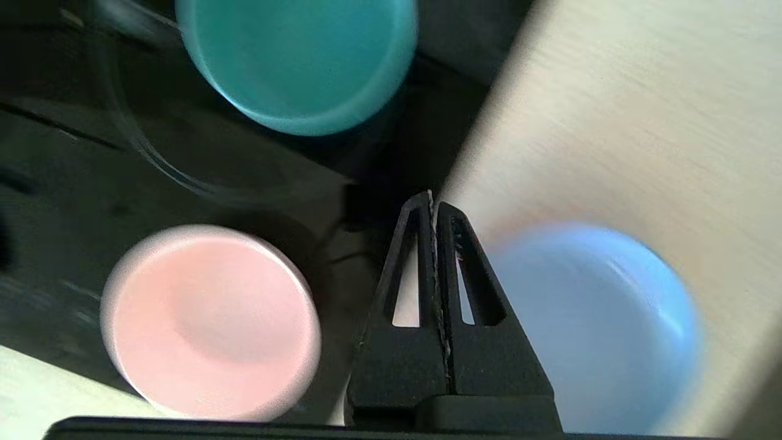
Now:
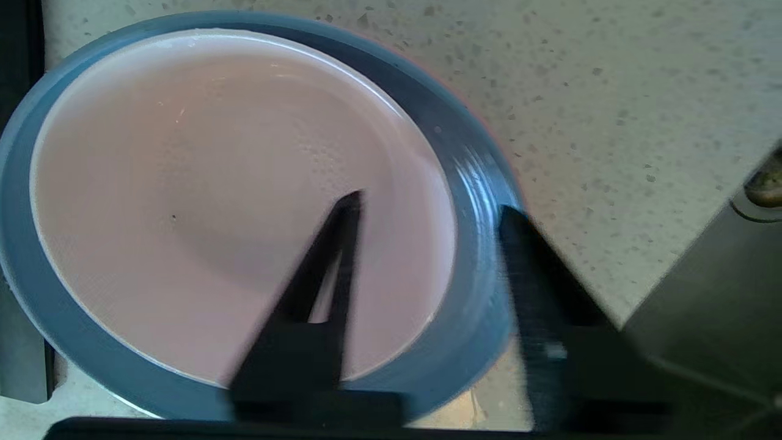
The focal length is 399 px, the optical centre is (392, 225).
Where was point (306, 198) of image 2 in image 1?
[564, 306]
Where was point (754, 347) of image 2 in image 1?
out of view
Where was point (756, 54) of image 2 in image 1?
out of view
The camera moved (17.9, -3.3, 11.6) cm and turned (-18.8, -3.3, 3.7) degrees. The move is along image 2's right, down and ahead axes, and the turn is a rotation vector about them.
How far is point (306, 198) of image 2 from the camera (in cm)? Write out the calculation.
Same point in image 1: (564, 306)
Lens distortion: small
With the camera's turn undone = (564, 306) rotated by (18.8, 3.3, -3.7) degrees = (591, 162)
Disparity in x = 591 - 306 = 285 px
Pixels from centre = 591 - 392 = 199 px
Depth = (focal length * move right - pixels from centre * move ahead) / disparity = (399 * 17.9 - 199 * 11.6) / 285 = (7142.1 - 2308.4) / 285 = 4833.7 / 285 = 17.0 cm
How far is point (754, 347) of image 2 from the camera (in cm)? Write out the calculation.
Same point in image 1: out of view, so can't triangulate
Estimated depth: about 51.5 cm
